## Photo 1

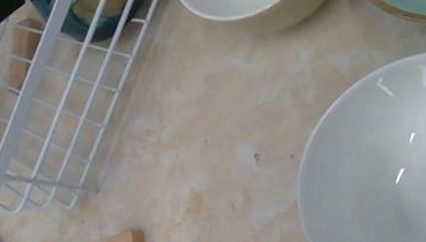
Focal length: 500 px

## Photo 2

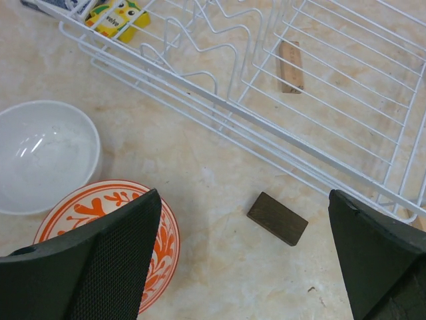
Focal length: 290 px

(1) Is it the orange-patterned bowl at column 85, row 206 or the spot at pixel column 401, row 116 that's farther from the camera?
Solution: The spot at pixel column 401, row 116 is further away.
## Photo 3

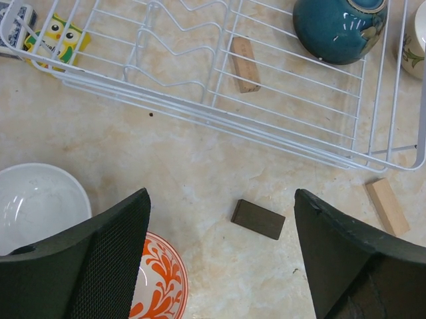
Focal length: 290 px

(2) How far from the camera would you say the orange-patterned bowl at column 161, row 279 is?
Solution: About 0.308 meters.
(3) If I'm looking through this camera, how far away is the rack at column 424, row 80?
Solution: Somewhere near 0.297 meters.
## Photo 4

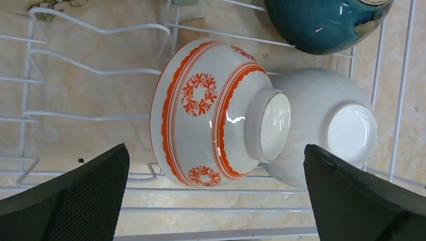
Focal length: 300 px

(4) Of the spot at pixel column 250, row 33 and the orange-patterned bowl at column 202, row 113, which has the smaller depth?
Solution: It looks like the orange-patterned bowl at column 202, row 113 is nearer.
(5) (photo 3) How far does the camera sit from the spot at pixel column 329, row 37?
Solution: Close to 0.343 meters.
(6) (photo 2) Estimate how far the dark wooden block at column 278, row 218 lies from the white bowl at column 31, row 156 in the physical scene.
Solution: Looks like 0.262 meters.
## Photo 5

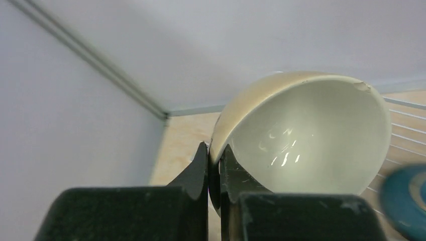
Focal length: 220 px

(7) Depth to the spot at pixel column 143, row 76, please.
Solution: Looks like 0.607 meters.
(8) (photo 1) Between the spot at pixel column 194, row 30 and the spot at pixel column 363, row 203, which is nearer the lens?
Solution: I'd say the spot at pixel column 363, row 203.
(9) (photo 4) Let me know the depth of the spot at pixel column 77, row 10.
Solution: Around 0.195 meters.
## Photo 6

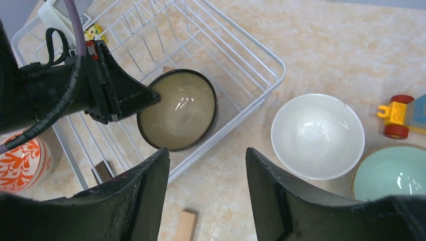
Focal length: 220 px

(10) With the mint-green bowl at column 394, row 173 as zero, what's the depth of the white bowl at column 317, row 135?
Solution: Approximately 0.058 meters.
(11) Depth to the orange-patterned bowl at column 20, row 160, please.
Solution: 0.436 meters or so.
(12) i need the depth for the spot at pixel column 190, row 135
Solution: Roughly 0.319 meters.
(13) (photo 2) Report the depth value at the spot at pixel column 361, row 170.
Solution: The spot at pixel column 361, row 170 sits about 0.335 meters away.
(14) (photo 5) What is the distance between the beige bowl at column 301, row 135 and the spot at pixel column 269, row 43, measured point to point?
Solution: Roughly 0.311 meters in a straight line.
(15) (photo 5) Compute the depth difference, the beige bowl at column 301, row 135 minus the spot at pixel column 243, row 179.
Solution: Around 0.086 meters deeper.
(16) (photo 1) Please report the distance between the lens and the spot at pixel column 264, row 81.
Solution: That's 0.362 meters.
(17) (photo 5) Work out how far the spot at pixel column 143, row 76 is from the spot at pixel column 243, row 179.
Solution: Around 0.584 meters, point to point.
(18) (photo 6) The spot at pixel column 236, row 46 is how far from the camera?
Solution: I'd estimate 0.422 meters.
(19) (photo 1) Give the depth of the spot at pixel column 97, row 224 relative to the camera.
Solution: Maybe 0.404 meters.
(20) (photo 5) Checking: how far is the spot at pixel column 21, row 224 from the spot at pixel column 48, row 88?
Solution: Looks like 0.270 meters.
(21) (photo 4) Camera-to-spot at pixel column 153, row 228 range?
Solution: It's 0.293 meters away.
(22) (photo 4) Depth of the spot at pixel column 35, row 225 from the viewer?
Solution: The camera is 0.074 meters from the spot at pixel column 35, row 225.
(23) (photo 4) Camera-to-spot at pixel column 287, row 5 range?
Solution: Close to 0.253 meters.
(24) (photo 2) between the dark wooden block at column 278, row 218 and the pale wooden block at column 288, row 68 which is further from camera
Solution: The pale wooden block lies farther out.
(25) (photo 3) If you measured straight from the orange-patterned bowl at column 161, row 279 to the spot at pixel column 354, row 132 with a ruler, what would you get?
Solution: Straight line: 0.315 meters.
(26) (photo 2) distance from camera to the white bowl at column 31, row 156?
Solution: Roughly 0.314 meters from the viewpoint.
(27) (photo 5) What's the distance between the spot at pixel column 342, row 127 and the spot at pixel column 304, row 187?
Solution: The distance is about 0.056 meters.
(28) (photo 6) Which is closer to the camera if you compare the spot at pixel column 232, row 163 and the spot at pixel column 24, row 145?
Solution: The spot at pixel column 232, row 163 is in front.
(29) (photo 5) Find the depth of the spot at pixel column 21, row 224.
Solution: 0.406 meters from the camera.
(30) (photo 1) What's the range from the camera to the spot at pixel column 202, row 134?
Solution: Roughly 0.377 meters from the viewpoint.
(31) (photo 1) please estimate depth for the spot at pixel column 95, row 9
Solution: Depth: 0.386 meters.
